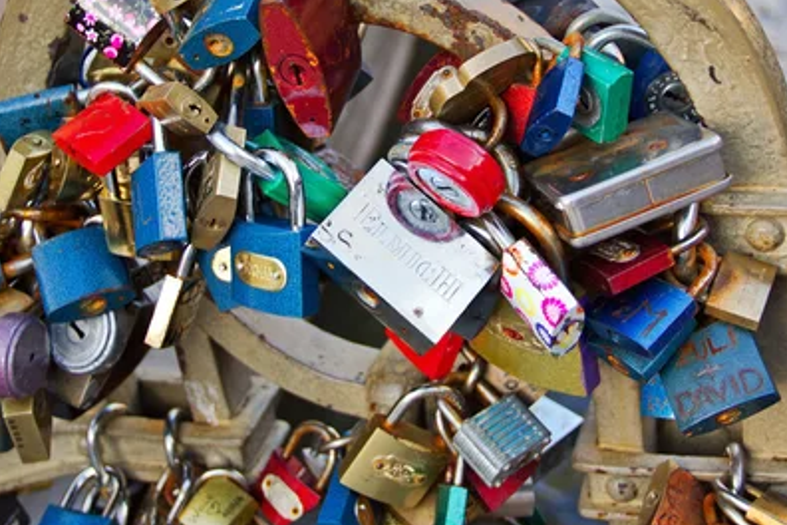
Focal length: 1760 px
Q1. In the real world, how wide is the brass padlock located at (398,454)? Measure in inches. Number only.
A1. 1.4

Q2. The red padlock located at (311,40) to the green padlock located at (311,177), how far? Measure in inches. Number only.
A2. 2.1

